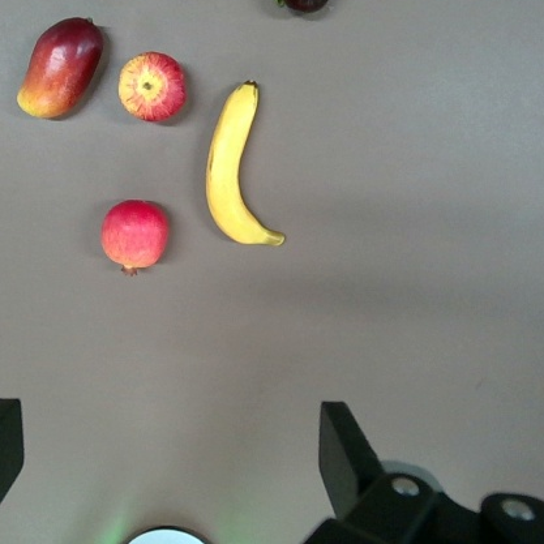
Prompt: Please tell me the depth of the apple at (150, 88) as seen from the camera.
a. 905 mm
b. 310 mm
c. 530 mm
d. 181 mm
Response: c

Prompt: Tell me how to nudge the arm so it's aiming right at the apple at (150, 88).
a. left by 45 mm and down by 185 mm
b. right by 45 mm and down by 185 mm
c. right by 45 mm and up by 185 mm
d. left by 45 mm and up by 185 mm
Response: d

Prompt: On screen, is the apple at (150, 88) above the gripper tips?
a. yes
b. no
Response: a

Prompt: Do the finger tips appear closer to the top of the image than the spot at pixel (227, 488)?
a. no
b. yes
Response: b

